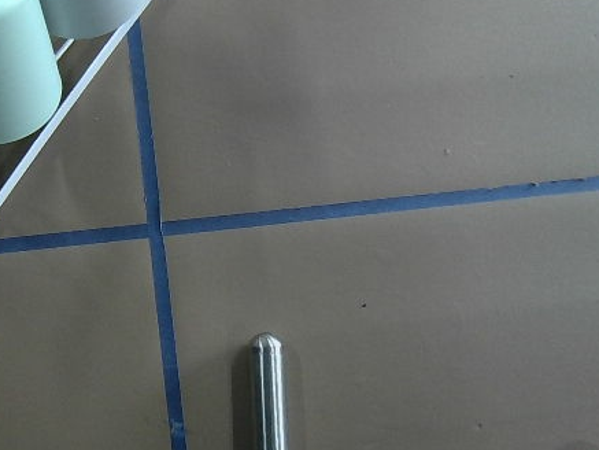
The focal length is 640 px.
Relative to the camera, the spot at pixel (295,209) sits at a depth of 17.2 inches.
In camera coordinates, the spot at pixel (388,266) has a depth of 17.4 inches.
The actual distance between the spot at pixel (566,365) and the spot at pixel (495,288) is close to 2.9 inches.
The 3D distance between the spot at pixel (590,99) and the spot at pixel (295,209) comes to 8.8 inches.
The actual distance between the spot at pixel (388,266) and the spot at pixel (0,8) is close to 11.1 inches.
